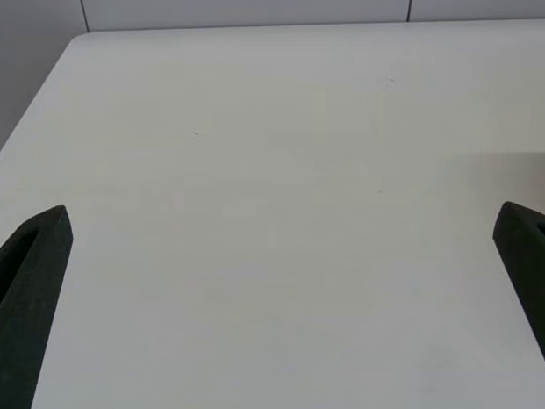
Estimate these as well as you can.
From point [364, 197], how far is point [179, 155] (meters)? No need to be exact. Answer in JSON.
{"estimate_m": 0.16}

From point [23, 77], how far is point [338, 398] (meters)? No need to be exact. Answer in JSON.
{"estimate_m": 0.63}

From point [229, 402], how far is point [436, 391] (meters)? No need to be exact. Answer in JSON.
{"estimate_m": 0.12}

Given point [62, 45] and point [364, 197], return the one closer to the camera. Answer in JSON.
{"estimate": "point [364, 197]"}

